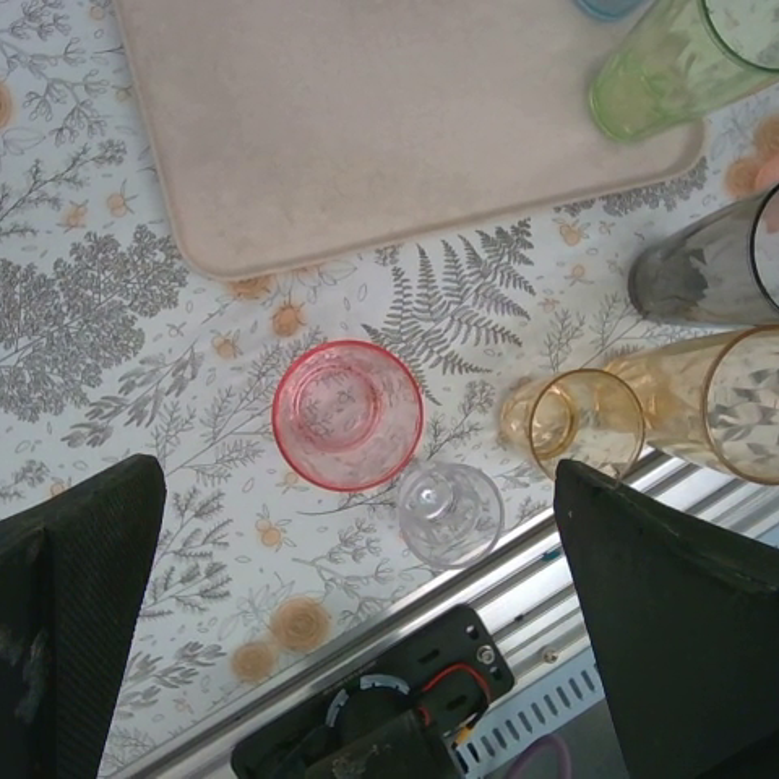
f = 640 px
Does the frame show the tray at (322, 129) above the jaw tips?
Yes.
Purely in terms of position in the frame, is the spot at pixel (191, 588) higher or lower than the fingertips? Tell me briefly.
The spot at pixel (191, 588) is lower in the frame.
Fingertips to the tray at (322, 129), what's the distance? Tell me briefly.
Measured at the fingertips, my distance to the tray at (322, 129) is 34.2 cm.
